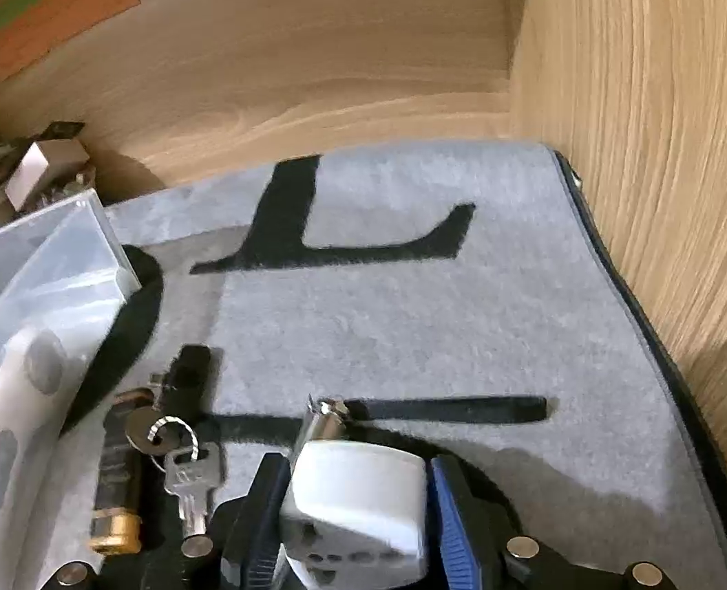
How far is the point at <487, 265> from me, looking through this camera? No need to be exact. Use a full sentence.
The distance between the camera and the point at <487, 265> comes out to 216 millimeters.
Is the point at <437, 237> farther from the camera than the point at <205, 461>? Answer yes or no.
Yes
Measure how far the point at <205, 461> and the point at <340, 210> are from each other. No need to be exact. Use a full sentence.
The distance separating the point at <205, 461> and the point at <340, 210> is roughly 183 millimeters.
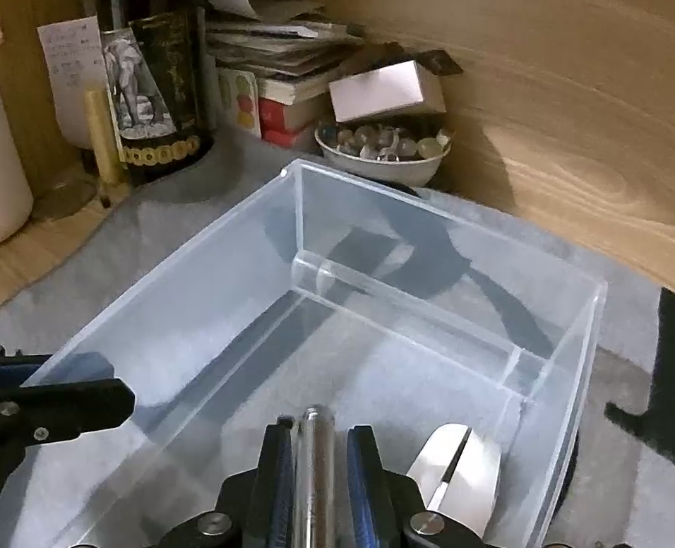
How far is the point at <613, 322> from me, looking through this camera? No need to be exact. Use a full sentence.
The distance between the camera and the point at <613, 322> comes out to 246 millimeters.
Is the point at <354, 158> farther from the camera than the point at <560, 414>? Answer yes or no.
Yes
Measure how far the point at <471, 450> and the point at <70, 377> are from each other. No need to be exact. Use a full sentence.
The distance separating the point at <471, 450> and the point at <70, 377> is roughly 144 millimeters.
